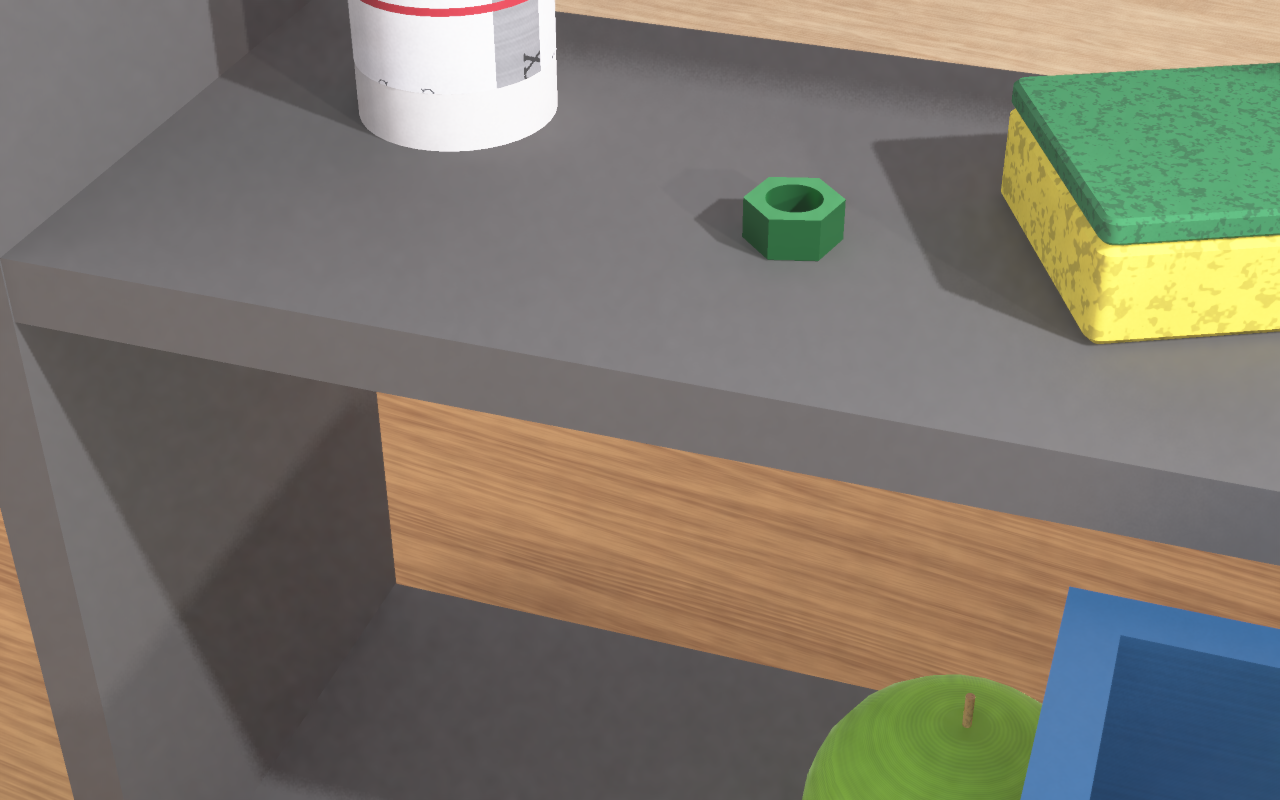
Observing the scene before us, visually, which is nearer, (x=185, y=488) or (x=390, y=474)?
(x=185, y=488)

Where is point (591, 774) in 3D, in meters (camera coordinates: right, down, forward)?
(-0.015, 0.117, 0.586)

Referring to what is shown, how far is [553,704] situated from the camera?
612mm

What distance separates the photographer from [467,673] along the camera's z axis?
624 mm

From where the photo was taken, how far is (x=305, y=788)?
0.582 metres

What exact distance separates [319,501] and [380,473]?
0.045 metres

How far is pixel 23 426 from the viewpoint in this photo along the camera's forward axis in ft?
1.425

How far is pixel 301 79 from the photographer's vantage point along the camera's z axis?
48.1 cm

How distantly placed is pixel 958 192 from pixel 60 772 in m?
0.360

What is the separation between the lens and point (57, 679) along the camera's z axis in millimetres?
483

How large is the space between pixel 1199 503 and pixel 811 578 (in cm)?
35.0

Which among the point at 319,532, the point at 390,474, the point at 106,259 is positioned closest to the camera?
the point at 106,259

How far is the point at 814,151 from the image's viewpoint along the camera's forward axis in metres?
0.447

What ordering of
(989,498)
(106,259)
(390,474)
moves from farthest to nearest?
(390,474), (106,259), (989,498)

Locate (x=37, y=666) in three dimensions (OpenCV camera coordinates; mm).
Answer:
(-210, 93, 652)

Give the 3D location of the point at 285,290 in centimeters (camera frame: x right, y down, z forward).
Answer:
(-7.5, -2.3, 39.6)

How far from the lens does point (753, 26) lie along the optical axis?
3041mm

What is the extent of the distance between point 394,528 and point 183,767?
0.193 m

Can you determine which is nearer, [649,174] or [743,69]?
[649,174]

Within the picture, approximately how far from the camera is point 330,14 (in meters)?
0.516

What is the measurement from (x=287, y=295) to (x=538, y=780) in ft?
0.787

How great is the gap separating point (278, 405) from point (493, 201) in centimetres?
14.9
